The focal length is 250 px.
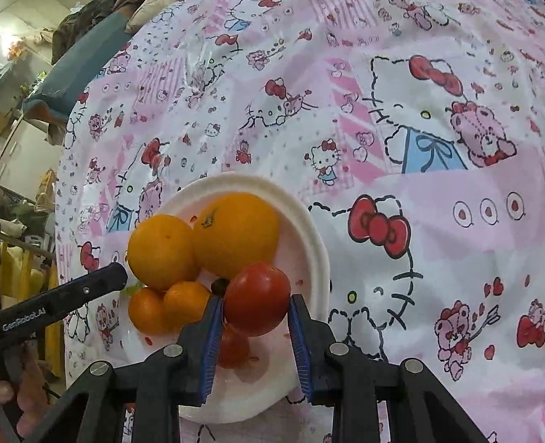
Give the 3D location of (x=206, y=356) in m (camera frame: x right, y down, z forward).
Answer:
(-0.021, 0.044, 0.072)

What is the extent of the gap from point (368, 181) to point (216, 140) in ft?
0.499

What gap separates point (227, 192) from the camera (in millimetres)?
205

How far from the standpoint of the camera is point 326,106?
0.205 m

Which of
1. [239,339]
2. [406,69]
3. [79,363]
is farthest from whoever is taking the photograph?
[79,363]

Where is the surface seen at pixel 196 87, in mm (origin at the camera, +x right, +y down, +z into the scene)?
(-105, -194, 315)

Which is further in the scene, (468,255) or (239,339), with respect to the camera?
(239,339)

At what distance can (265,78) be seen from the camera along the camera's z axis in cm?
24.4

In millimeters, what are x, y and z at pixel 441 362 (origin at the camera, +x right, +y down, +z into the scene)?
(106, 83, 110)

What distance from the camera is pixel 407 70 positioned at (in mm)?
176

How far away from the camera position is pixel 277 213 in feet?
0.577

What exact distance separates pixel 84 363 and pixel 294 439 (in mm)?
270

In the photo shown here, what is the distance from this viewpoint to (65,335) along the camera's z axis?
233 millimetres

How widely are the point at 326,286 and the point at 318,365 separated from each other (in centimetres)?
7.0

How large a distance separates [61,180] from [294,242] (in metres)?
0.445

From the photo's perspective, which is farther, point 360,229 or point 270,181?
point 270,181

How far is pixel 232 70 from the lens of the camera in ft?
0.894

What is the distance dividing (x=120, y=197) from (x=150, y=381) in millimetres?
285

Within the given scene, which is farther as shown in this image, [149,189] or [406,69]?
[149,189]

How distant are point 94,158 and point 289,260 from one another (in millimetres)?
371

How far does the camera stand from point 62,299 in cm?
11.2

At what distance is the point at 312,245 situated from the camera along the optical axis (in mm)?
155

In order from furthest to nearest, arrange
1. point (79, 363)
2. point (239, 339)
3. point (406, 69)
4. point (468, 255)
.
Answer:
point (79, 363), point (406, 69), point (239, 339), point (468, 255)
